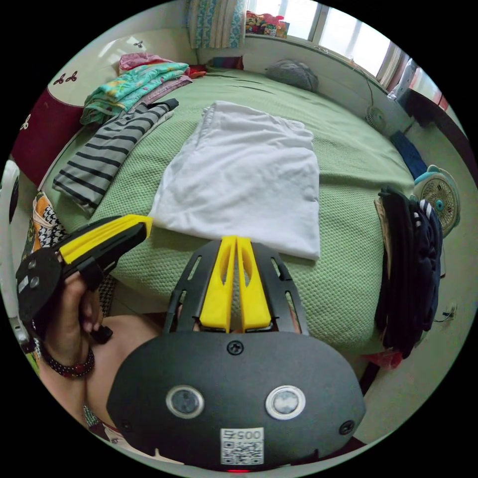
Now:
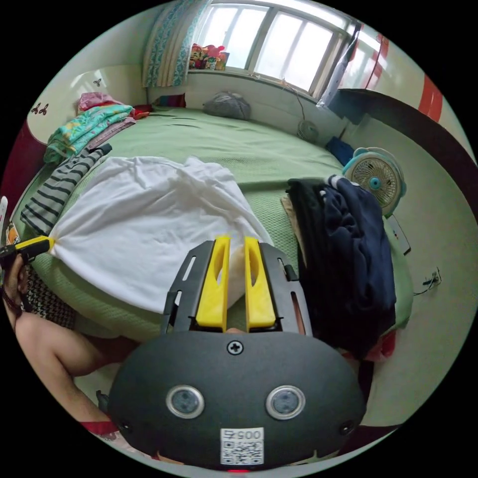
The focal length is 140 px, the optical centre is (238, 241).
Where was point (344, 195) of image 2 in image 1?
[433, 229]
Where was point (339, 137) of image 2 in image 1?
[404, 132]
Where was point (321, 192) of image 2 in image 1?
[415, 214]
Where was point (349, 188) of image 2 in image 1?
[436, 223]
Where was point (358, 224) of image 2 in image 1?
[436, 259]
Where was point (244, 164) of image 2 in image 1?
[337, 149]
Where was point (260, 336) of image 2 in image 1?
on the gripper
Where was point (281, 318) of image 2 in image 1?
on the gripper
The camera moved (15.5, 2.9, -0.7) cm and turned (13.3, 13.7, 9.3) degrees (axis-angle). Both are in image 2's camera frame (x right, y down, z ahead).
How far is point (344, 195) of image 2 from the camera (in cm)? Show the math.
Same point in image 1: (433, 229)
Lens distortion: too large to triangulate
Estimated depth ≈ 19.1 cm
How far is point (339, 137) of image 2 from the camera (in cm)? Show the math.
Same point in image 1: (404, 132)
Lens distortion: too large to triangulate
Estimated depth ≈ 109.9 cm
